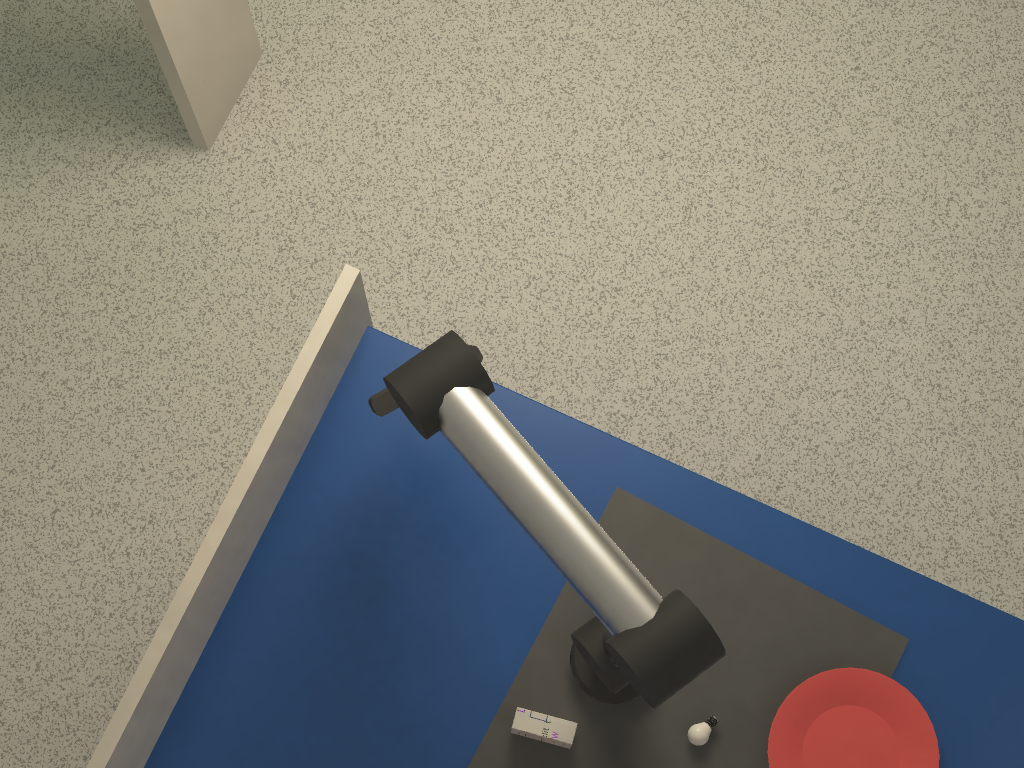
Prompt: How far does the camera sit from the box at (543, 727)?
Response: That's 7.5 feet.

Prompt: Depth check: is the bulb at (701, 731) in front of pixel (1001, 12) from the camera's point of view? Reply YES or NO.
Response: YES

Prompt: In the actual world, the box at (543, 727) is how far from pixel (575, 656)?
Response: I'd say 0.4 feet.

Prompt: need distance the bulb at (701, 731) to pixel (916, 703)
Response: Around 0.9 feet.

